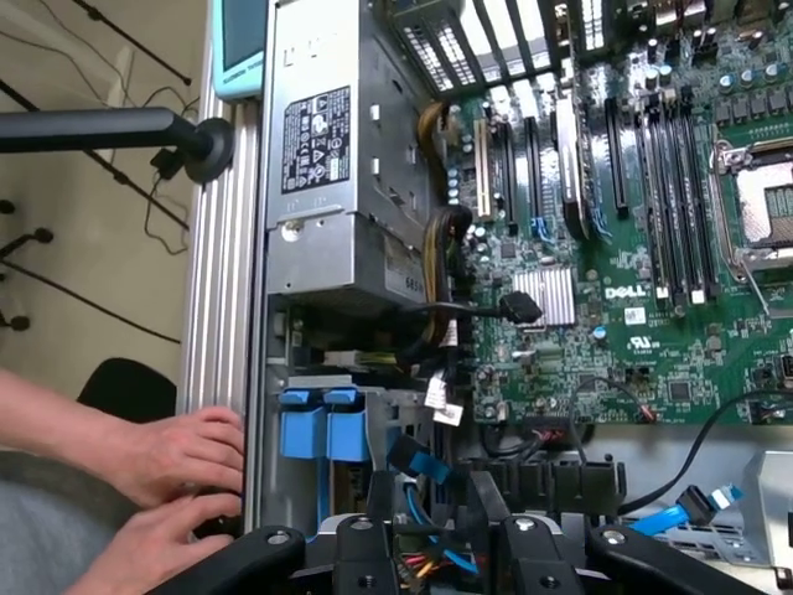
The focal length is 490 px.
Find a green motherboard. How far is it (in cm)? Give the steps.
Pixel: (628, 192)
Endpoints: (620, 58), (620, 382)
Size in the image = 382 - 58 = 324 px
Real size ≈ 25.3 cm
Depth = focal length × real size / size in the image = 490 × 25.3 / 324 = 38.3 cm
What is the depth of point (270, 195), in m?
0.317
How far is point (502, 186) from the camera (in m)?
0.404
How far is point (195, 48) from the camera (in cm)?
200.4
